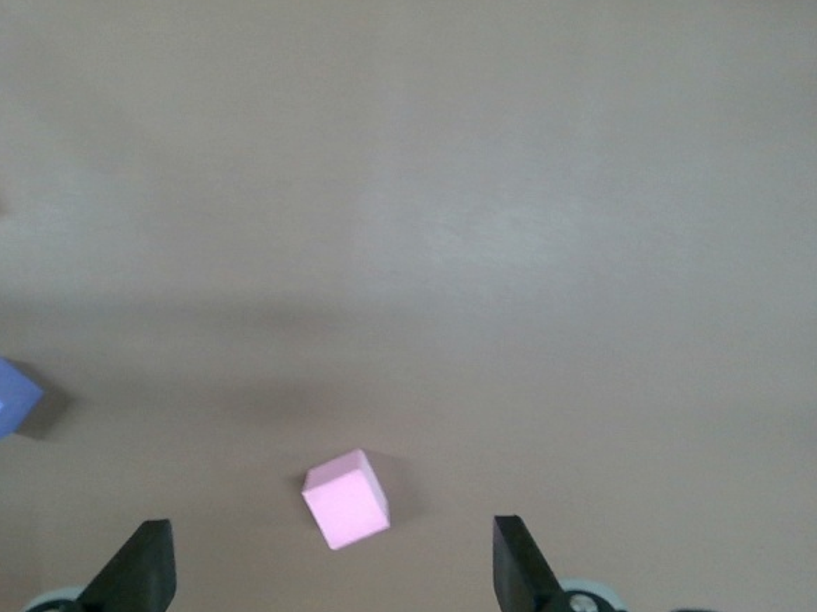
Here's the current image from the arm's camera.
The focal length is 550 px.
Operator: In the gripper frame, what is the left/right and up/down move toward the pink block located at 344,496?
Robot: 1.1 centimetres to the left, 13.6 centimetres down
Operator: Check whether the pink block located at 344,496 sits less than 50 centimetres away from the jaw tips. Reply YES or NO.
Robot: YES
